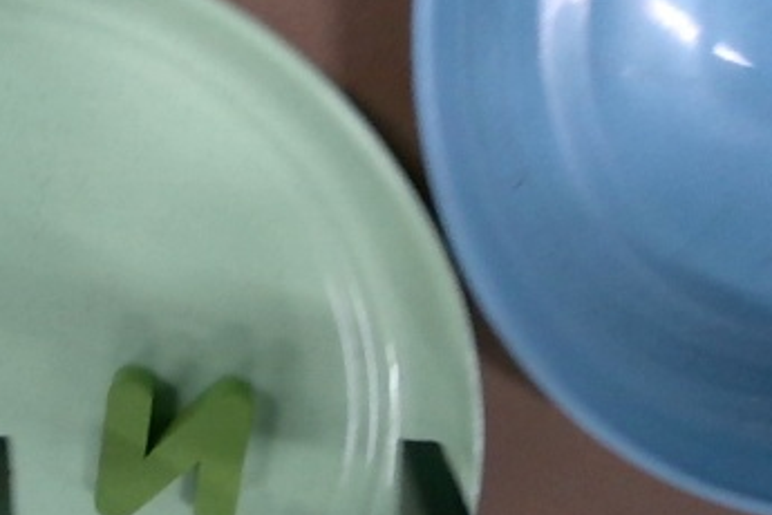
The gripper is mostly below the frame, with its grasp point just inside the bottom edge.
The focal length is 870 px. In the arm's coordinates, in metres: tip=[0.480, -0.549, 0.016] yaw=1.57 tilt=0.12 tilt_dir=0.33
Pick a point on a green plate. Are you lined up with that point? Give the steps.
Green plate: pixel (274, 171)
Where the gripper would land: (204, 475)
Offset right in the image ≈ 0.015 m
Offset up in the image ≈ 0.062 m
Image right, in the arm's axes = (cos(yaw), sin(yaw)) = (cos(1.57), sin(1.57)) = (0.001, 1.000)
Image up, in the arm's axes = (-sin(yaw), cos(yaw)) = (-1.000, 0.001)
Move = offset right × image right + offset up × image up = 0.015 × (0.001, 1.000) + 0.062 × (-1.000, 0.001) = (-0.062, 0.015) m
Goal = tip + move = (0.480, -0.549) + (-0.062, 0.015) = (0.418, -0.534) m
Length of the move = √((-0.062)² + 0.015²) = 0.064 m
Lined up (within 0.02 m)? 0.064 ≥ 0.02, so no
